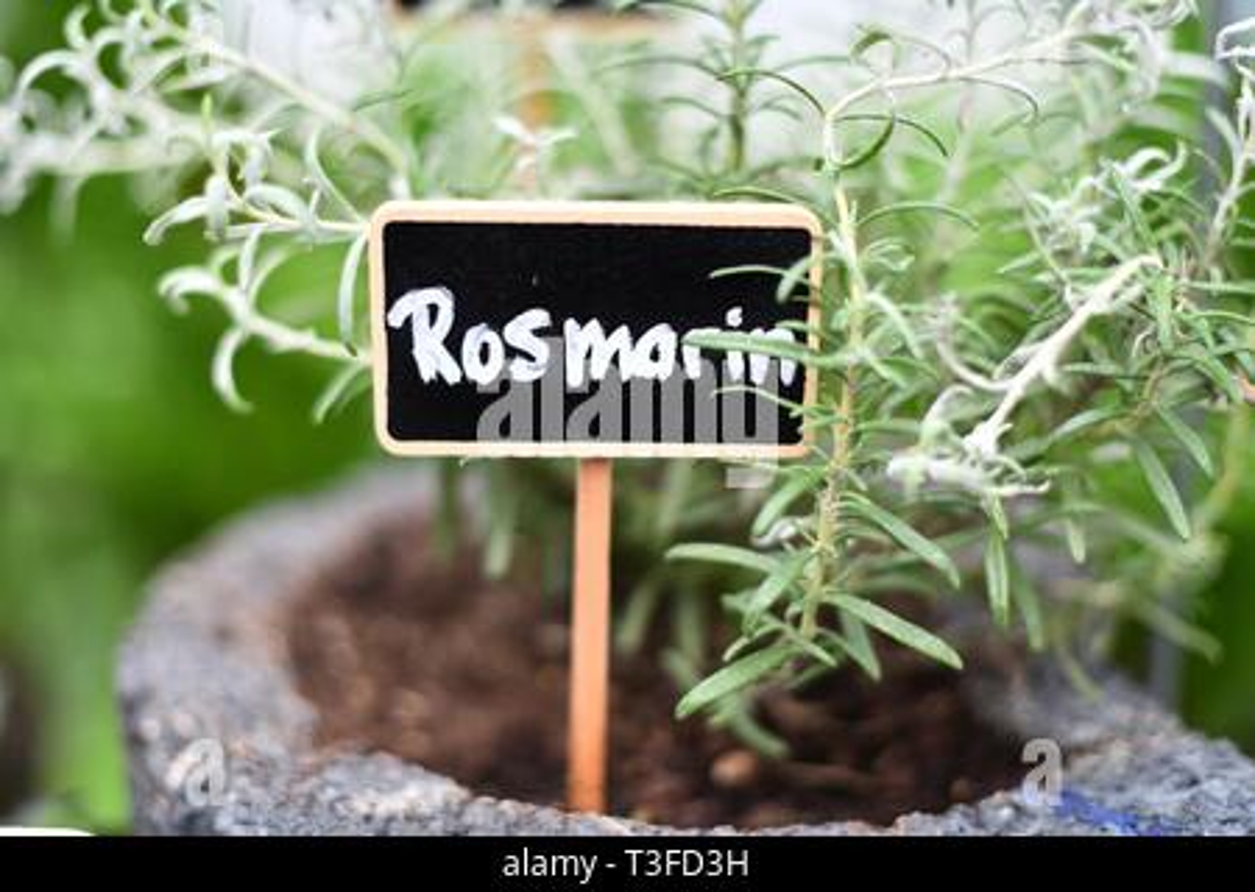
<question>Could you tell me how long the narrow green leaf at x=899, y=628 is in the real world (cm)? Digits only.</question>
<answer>2.8</answer>
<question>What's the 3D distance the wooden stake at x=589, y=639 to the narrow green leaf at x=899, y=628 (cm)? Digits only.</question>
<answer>7.2</answer>
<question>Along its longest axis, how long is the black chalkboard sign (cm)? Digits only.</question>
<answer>8.5</answer>
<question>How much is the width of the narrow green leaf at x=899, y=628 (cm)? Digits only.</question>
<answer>0.4</answer>
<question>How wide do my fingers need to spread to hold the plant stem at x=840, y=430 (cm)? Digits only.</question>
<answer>0.3</answer>
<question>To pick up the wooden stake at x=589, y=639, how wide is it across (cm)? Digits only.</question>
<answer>0.8</answer>
